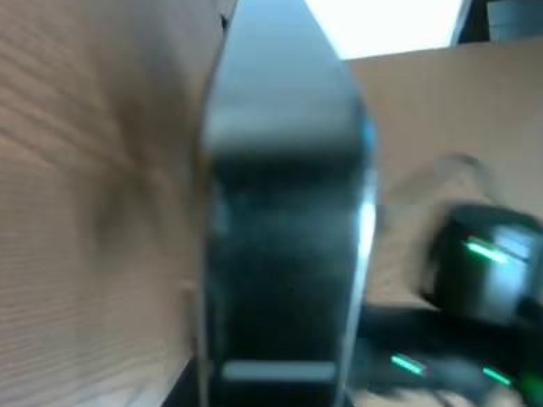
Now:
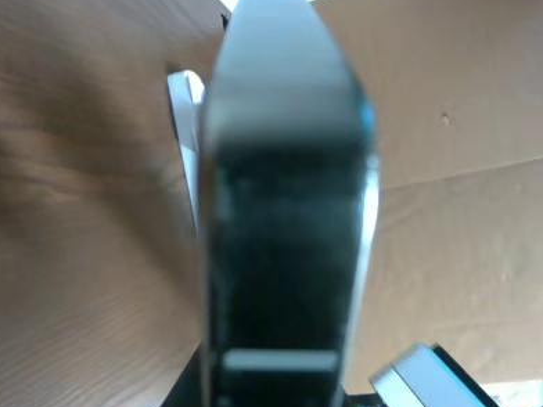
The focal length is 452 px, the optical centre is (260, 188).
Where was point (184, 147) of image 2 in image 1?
hidden
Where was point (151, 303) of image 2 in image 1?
[167, 293]
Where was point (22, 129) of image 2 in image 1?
[100, 116]
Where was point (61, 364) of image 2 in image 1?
[90, 319]
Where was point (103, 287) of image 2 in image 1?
[133, 265]
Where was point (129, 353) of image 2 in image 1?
[142, 330]
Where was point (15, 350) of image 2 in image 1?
[60, 294]
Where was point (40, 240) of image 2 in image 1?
[95, 209]
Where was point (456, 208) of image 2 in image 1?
hidden
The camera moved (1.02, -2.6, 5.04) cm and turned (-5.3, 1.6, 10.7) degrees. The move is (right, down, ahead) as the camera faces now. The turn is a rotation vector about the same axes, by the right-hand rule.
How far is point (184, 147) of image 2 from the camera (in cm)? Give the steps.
Same point in image 1: hidden, so can't triangulate
Estimated depth: about 54.6 cm
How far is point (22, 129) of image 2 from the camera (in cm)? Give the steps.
Same point in image 1: (100, 116)
Lens distortion: small
Without the rotation = (100, 116) rotated by (5.3, -1.6, -10.7) degrees = (68, 105)
Disparity in x = 68 - 22 = 46 px
Pixels from centre = 68 - 260 = -192 px
Depth = (focal length * move right - pixels from centre * move ahead) / disparity = (452 * 1.02 - (-192) * 5.04) / 46 = (461.04 - (-967.68)) / 46 = 1428.72 / 46 = 31.1 cm
